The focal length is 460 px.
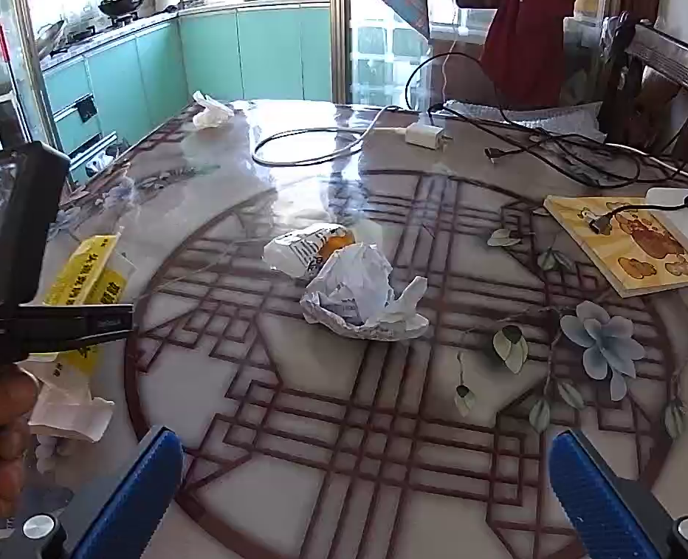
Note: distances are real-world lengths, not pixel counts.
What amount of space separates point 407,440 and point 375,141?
41.8 cm

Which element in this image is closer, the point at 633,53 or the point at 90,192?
the point at 90,192

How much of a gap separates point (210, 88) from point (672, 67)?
107.57 inches

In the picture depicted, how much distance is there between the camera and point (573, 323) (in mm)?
317

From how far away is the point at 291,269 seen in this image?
324 millimetres

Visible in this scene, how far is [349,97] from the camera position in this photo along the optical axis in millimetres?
1181

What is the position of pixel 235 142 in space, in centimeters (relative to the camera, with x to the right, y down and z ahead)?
(-14.9, -18.8, 58.9)

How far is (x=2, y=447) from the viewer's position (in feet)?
0.503

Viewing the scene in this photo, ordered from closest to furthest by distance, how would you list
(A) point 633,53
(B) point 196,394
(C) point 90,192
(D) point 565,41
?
(B) point 196,394 < (C) point 90,192 < (A) point 633,53 < (D) point 565,41

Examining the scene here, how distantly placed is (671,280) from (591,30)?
859mm

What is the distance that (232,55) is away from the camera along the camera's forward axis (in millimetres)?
2542

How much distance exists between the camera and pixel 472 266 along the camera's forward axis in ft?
1.215

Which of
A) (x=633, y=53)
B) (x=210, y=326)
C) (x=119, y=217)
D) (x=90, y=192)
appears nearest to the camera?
(x=210, y=326)

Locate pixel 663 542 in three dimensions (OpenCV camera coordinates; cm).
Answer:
(5.8, 4.7, 5.7)

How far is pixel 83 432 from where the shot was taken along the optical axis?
8.93 inches

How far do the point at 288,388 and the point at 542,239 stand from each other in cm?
27.5

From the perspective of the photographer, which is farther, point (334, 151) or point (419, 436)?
point (334, 151)

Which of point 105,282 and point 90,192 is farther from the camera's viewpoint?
point 90,192

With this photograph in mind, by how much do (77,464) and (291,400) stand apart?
0.149m

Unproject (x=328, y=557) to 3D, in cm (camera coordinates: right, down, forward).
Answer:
(-0.9, 13.9, 19.8)

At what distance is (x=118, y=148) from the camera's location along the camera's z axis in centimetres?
182.1

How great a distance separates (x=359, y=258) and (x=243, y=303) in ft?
0.379

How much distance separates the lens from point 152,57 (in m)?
2.301
